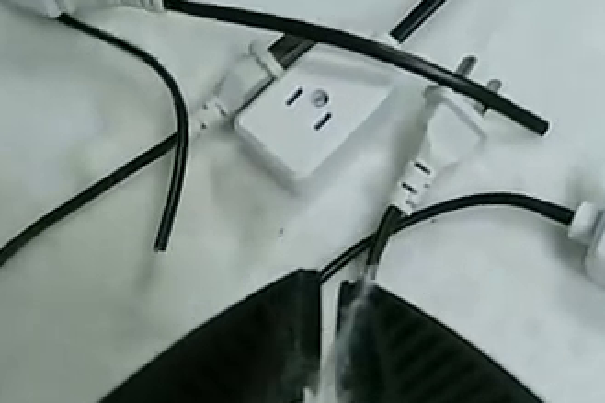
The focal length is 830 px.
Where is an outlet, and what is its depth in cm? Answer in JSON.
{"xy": [300, 122], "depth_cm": 24.0}
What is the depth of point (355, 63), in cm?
24.5
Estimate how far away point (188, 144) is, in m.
0.264
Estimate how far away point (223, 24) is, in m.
0.277
